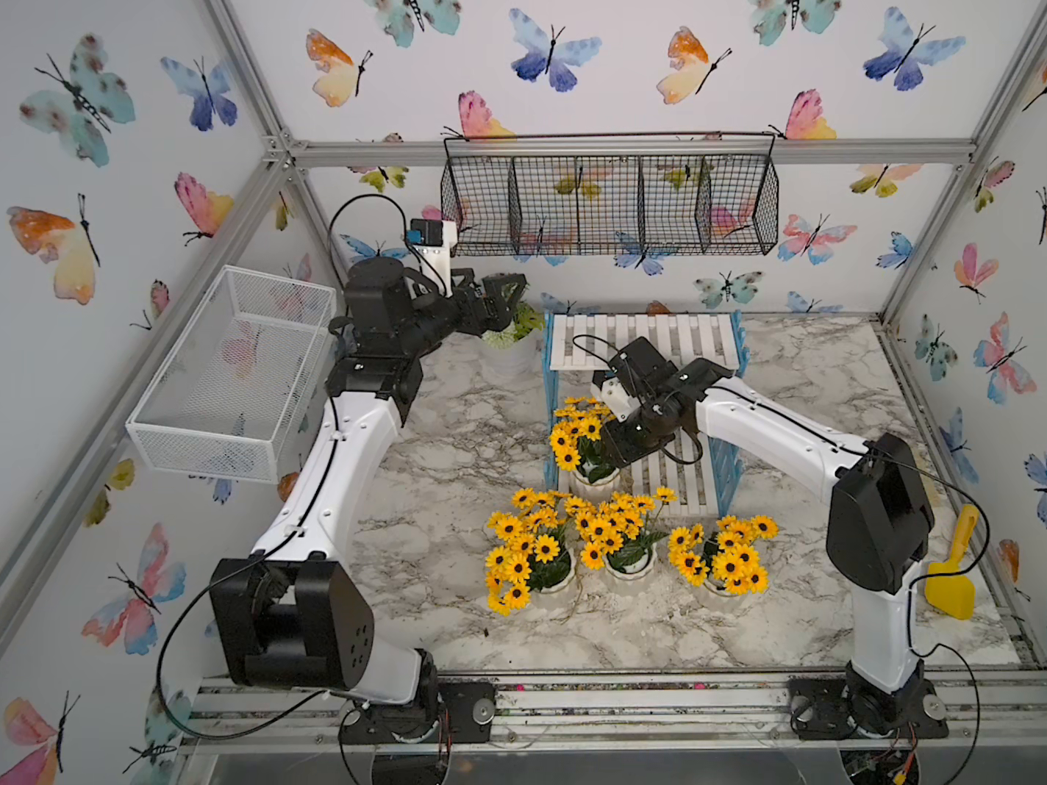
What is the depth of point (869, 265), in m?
1.18
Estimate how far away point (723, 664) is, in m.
0.80
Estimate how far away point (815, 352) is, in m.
1.18
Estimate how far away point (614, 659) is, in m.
0.80
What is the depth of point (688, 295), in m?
1.24
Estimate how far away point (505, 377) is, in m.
1.13
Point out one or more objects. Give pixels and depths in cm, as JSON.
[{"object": "aluminium base rail", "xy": [702, 707], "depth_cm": 76.6}]
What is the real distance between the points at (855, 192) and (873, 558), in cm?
77.4
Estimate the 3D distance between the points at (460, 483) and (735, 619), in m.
0.51
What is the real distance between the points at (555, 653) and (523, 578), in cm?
18.6
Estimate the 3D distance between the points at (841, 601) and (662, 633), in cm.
28.2
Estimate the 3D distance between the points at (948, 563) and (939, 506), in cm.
10.6
